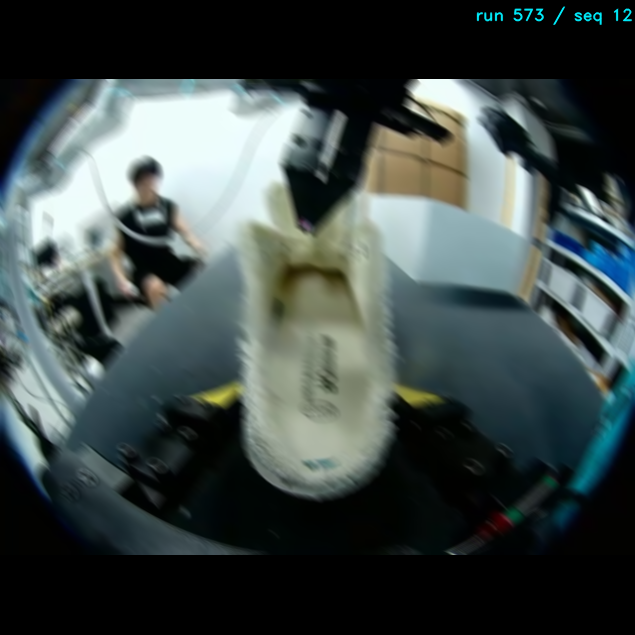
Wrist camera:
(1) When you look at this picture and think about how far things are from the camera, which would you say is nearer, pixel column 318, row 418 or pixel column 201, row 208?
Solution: pixel column 318, row 418
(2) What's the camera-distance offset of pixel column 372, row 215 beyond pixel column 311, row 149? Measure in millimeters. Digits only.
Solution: 443
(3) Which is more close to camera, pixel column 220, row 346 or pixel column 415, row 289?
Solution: pixel column 220, row 346
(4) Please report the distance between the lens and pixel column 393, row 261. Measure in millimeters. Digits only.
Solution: 418
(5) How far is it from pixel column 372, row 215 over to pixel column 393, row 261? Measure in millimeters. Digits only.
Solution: 211
